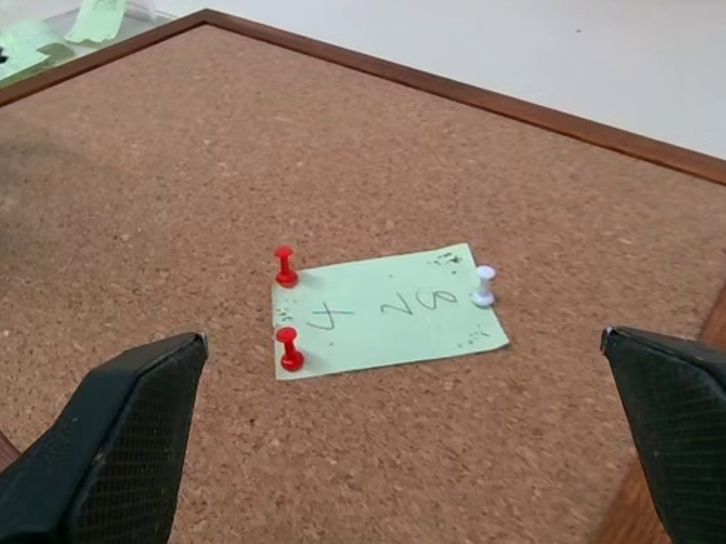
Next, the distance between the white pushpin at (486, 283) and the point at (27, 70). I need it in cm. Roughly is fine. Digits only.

34

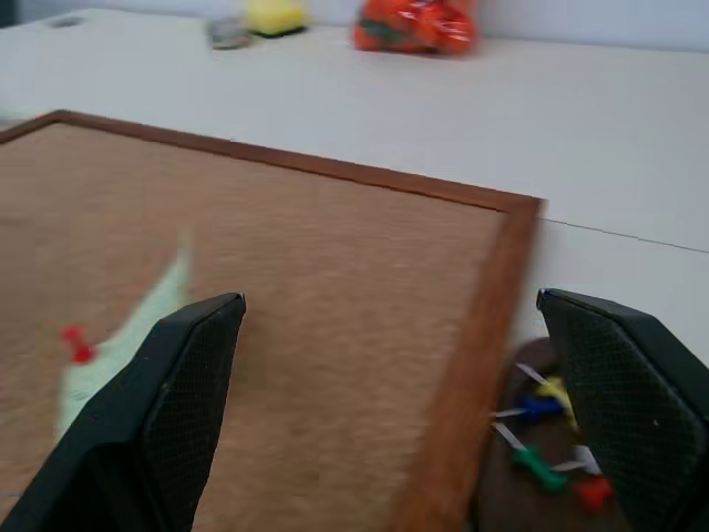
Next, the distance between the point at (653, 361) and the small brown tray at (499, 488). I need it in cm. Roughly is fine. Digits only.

8

